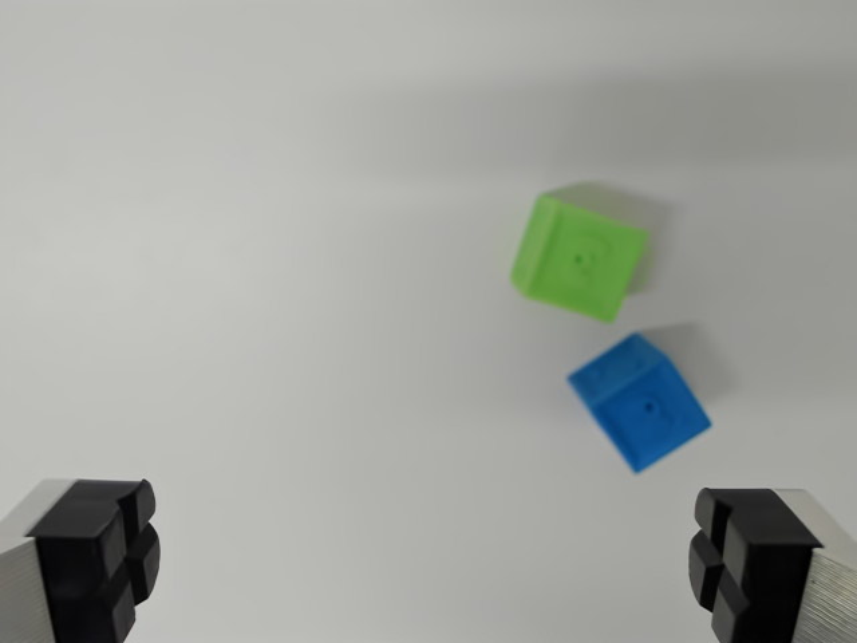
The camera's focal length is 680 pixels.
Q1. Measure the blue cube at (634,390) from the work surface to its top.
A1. 0.052 metres

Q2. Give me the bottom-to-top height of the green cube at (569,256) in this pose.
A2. 0.052 metres

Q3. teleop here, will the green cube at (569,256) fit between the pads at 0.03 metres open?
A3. nope

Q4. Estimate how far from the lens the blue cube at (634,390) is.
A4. 0.395 metres

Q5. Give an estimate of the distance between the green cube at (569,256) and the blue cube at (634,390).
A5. 0.088 metres

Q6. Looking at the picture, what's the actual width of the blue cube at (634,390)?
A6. 0.054 metres

